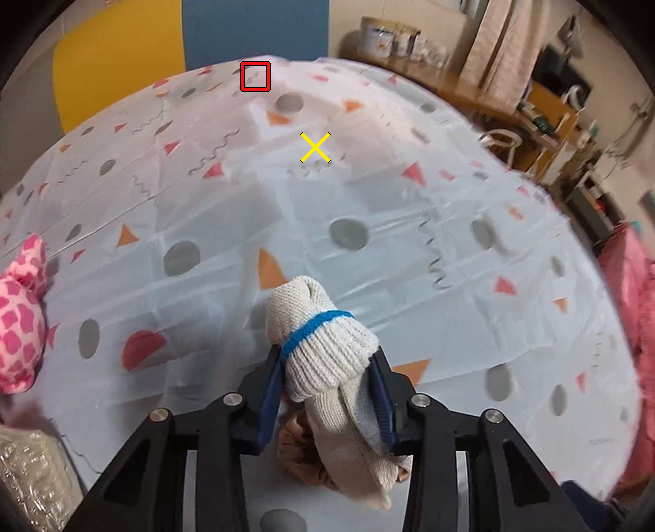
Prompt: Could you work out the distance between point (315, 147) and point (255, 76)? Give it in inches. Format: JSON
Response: {"answer_in": 6.8}

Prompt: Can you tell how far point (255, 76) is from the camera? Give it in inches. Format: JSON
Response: {"answer_in": 9.4}

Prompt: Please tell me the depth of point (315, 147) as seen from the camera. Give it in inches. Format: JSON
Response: {"answer_in": 8.4}

